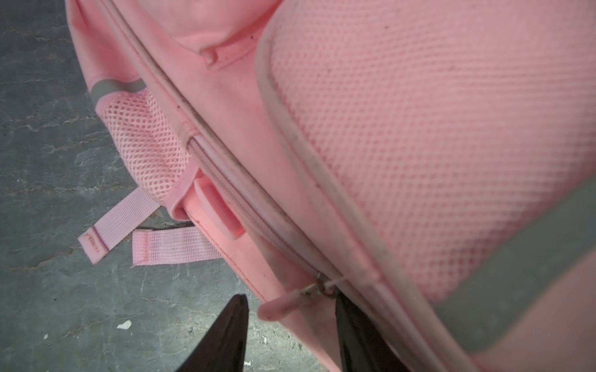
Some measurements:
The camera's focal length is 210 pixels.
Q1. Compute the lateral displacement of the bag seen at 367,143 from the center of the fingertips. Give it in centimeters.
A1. Just about 2.4 centimeters to the right.

